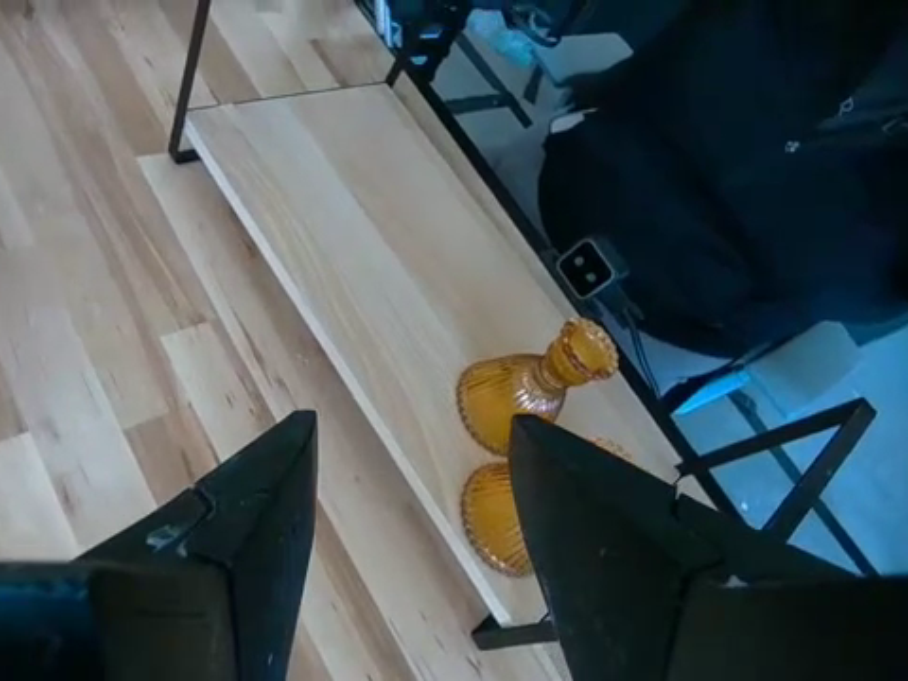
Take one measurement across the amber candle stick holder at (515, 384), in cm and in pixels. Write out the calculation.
True span ≈ 10.5 cm
Edge pixels: (465, 426), (600, 329)
Apparent span = sqrt((600 - 465)^2 + (426 - 329)^2) = 166 px
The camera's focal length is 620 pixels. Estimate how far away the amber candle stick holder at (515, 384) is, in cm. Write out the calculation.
Distance from the camera = focal length * true span / apparent span = 620 * 10.5 / 166 = 39.2 cm
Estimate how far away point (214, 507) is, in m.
0.07
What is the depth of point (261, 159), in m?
0.44
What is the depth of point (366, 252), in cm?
43.9
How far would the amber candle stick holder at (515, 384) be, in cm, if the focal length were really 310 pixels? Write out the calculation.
Distance from the camera = focal length * true span / apparent span = 310 * 10.5 / 166 = 19.6 cm
